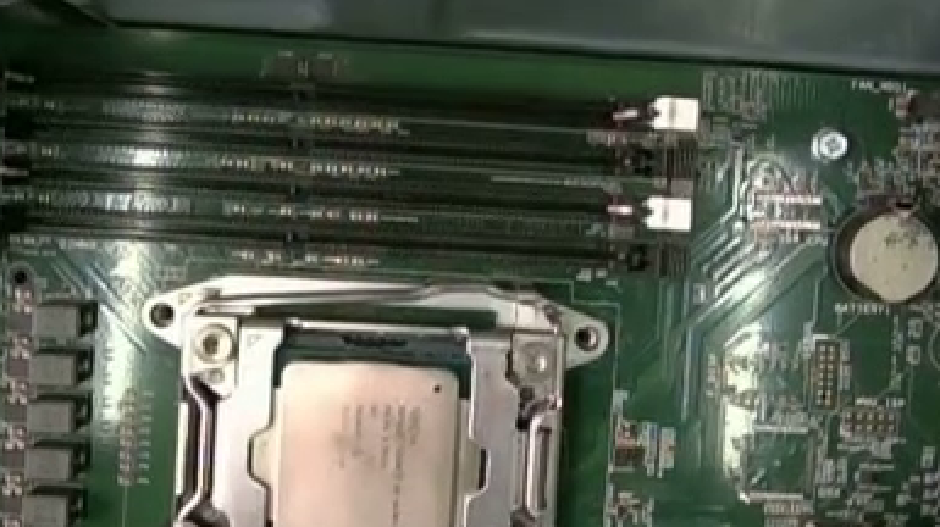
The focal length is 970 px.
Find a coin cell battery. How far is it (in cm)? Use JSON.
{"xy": [892, 250], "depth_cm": 21.2}
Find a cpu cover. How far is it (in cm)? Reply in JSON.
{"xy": [506, 408], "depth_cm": 20.8}
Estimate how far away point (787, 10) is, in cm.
16.8
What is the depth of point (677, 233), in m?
0.202
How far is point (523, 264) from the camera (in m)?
0.214
